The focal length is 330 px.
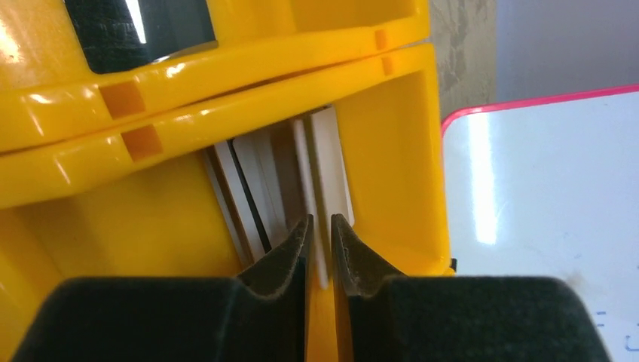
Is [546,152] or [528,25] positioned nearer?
[546,152]

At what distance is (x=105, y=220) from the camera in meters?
0.133

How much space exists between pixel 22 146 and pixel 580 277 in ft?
1.229

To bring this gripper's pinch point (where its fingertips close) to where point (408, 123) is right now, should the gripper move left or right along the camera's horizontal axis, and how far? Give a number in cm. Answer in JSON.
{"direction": "right", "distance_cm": 4.1}

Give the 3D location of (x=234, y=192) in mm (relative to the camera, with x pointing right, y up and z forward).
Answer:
(-43, -3, 155)

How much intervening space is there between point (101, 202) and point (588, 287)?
14.70 inches

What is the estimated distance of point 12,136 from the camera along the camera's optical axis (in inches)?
2.33

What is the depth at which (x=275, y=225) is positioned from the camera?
0.174m

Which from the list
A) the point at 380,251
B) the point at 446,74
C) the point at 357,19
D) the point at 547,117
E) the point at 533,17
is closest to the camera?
the point at 357,19

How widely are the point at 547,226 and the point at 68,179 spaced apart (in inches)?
12.76

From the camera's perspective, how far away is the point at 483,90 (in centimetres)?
36.0

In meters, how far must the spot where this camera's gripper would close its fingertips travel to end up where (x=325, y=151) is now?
0.041

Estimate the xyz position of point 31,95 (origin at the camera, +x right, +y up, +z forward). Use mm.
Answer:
(-53, 17, 59)

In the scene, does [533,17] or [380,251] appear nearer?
[380,251]

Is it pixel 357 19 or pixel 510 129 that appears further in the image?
pixel 510 129

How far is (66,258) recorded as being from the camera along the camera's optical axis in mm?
126

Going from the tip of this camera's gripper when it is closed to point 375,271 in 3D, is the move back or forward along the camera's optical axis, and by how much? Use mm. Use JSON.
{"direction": "back", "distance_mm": 68}

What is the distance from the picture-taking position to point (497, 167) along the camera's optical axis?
268mm

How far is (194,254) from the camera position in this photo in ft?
0.528

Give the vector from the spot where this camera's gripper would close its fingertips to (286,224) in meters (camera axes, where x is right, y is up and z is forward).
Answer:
(-0.020, -0.005, 0.029)

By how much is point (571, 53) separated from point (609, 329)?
0.919 ft

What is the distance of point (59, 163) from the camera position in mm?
62

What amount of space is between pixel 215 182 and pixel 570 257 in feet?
0.992

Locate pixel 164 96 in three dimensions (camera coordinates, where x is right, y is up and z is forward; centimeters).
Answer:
(-3.6, 2.0, 7.2)

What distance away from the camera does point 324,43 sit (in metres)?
0.102

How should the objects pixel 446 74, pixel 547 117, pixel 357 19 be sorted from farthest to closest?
pixel 446 74 → pixel 547 117 → pixel 357 19
